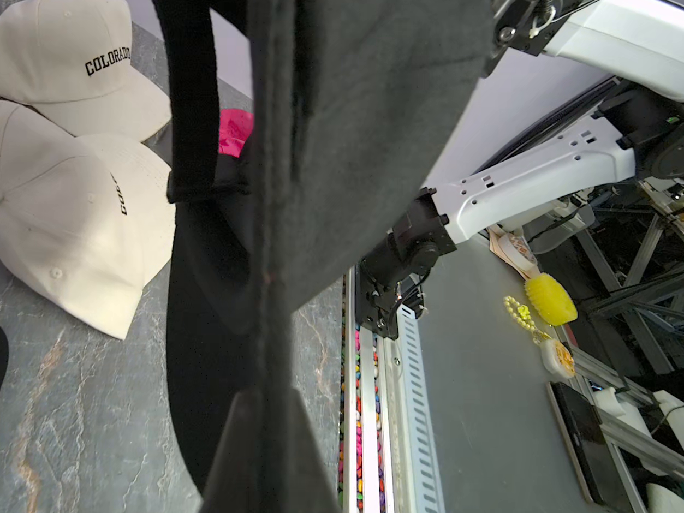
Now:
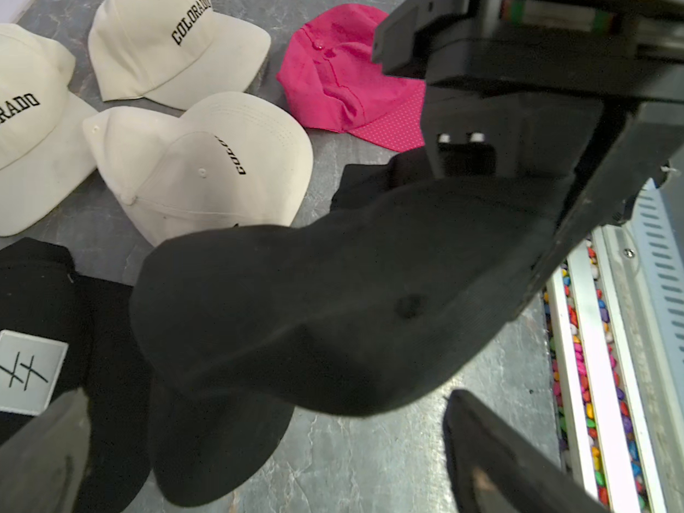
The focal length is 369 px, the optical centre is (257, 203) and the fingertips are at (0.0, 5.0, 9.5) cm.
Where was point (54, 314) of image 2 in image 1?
out of view
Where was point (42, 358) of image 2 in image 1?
out of view
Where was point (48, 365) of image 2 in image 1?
out of view
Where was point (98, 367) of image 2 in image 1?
out of view
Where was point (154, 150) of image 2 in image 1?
[40, 159]
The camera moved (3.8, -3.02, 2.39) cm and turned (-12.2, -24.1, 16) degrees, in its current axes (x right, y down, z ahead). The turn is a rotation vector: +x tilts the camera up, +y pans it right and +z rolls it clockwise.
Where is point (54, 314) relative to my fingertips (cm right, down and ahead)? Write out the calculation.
Same point in image 1: out of view, so can't triangulate
Depth by eye ≈ 30.4 cm
Right of the camera ≈ -16.8 cm
Down from the camera ≈ 8.6 cm
From the fingertips = (right, down, depth) - fingertips = (-16.8, 8.6, 30.4) - (0.0, 5.0, 9.5) = (-16.8, 3.6, 20.9) cm
Between the fingers? no
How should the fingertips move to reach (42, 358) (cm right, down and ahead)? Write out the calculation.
Same point in image 1: out of view, so can't triangulate
Depth by eye ≈ 28.5 cm
Right of the camera ≈ -16.7 cm
Down from the camera ≈ 11.3 cm
From the fingertips = (right, down, depth) - fingertips = (-16.7, 11.3, 28.5) - (0.0, 5.0, 9.5) = (-16.7, 6.3, 19.0) cm
Between the fingers? no
